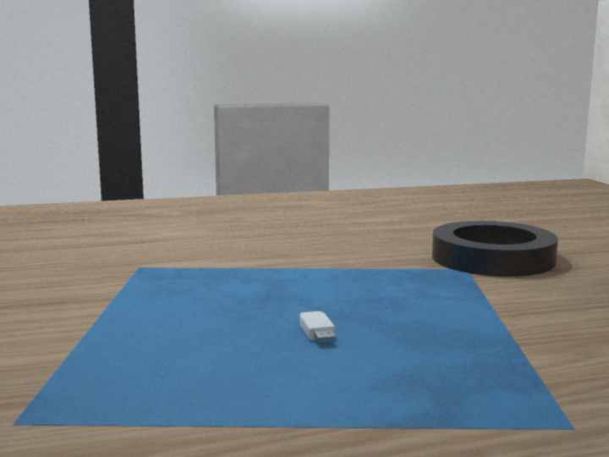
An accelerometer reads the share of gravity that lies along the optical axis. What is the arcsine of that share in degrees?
14°.
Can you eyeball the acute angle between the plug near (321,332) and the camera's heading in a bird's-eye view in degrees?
14°.
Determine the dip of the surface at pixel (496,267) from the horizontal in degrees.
90°.
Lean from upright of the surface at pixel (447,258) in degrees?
0°.
